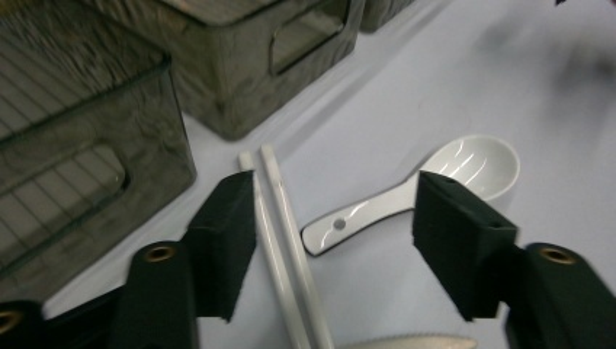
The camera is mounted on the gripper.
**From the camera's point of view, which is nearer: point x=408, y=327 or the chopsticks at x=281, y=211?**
That's point x=408, y=327.

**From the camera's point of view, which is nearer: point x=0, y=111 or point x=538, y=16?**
That's point x=0, y=111.

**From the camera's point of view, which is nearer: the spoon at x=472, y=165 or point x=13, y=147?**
That's point x=13, y=147.

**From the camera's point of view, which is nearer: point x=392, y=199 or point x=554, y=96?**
That's point x=392, y=199.

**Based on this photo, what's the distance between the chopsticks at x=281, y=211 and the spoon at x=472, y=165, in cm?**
Straight line: 11.9 cm.

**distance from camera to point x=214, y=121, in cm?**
Looks like 19.1 cm.

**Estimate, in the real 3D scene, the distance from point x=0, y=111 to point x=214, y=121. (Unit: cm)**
Just about 13.5 cm.

